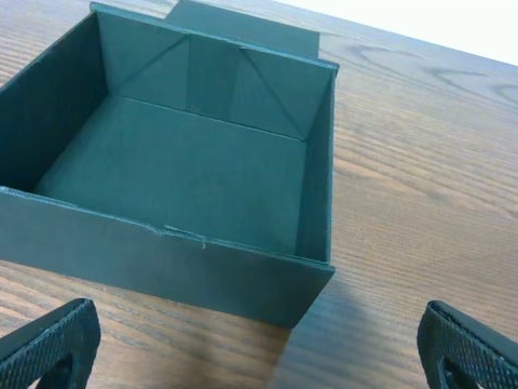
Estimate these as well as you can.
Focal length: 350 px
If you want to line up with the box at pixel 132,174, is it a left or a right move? left
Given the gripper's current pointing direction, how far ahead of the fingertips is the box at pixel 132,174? about 18.1 centimetres
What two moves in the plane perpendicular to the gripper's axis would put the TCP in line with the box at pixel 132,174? left 9.6 centimetres / down 3.4 centimetres
